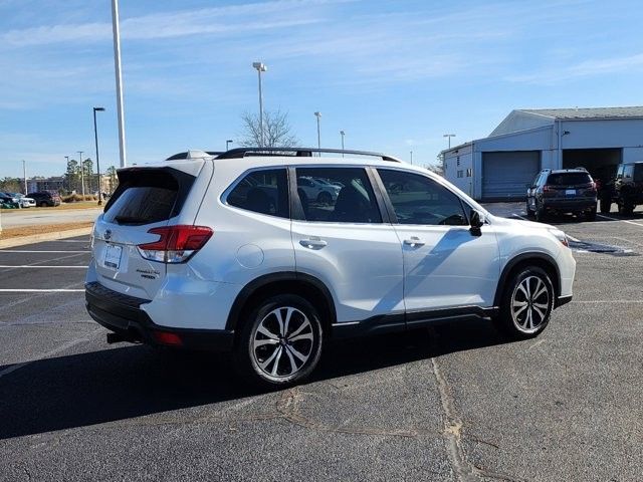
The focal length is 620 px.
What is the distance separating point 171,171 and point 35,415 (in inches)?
77.8

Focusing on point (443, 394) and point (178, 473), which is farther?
point (443, 394)

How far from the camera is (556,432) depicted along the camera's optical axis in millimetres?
3910

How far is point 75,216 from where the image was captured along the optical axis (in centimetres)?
3297

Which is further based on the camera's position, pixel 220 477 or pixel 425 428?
pixel 425 428

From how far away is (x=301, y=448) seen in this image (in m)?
3.73

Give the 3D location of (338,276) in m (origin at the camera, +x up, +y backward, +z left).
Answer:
(-0.28, -4.86, -0.13)

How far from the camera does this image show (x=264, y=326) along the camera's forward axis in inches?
184

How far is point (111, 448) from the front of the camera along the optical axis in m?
3.77

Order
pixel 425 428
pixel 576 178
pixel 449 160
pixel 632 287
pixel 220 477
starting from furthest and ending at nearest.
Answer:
pixel 449 160
pixel 576 178
pixel 632 287
pixel 425 428
pixel 220 477

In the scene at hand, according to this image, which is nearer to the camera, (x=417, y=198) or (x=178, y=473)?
(x=178, y=473)

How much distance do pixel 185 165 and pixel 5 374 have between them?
247cm

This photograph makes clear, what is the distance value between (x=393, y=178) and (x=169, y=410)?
2.64 m

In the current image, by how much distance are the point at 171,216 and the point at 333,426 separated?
1.85m

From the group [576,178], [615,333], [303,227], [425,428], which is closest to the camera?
[425,428]

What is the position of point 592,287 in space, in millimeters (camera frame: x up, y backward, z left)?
(-666, -8812, -3860)

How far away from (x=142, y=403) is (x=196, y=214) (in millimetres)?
1454

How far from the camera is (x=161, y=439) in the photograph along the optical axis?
3.89 metres

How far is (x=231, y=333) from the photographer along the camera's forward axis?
4488 millimetres

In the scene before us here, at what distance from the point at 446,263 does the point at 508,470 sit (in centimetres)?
227

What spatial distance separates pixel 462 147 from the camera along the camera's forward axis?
4525 cm

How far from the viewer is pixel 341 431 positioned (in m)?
3.98

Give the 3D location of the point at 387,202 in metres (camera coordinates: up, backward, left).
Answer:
(0.33, -5.29, -0.56)
